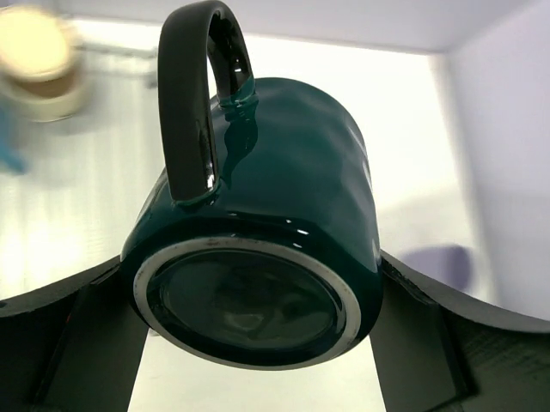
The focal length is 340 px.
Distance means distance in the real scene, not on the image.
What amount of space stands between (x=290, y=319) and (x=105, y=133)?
39.5cm

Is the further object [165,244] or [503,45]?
[503,45]

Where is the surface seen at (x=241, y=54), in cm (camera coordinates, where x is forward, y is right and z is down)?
(11.4, -1.1, -5.2)

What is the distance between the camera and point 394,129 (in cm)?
62.2

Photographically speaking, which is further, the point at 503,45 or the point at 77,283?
the point at 503,45

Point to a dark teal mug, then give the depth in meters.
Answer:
[292, 188], 0.087 meters

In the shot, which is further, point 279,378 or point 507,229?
point 507,229

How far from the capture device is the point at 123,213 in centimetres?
40.9

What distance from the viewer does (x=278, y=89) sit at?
12.7 cm

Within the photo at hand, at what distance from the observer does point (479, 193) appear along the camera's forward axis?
2.418 ft

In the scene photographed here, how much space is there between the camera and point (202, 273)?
0.09m

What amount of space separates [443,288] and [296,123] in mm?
66

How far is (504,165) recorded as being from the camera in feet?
2.25

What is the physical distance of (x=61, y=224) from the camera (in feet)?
1.25

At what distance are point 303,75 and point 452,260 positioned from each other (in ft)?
1.28

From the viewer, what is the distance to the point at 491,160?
0.71 metres

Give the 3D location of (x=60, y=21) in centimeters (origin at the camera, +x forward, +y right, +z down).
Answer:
(28.6, -18.3, -16.0)

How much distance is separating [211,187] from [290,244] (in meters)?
0.02
